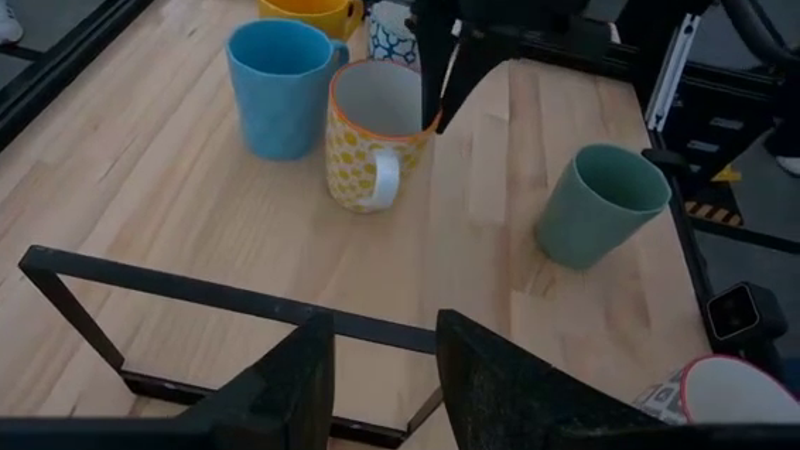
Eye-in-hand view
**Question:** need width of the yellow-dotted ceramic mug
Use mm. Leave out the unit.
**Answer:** 77

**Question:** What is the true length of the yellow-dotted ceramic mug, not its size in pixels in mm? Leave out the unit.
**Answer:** 121

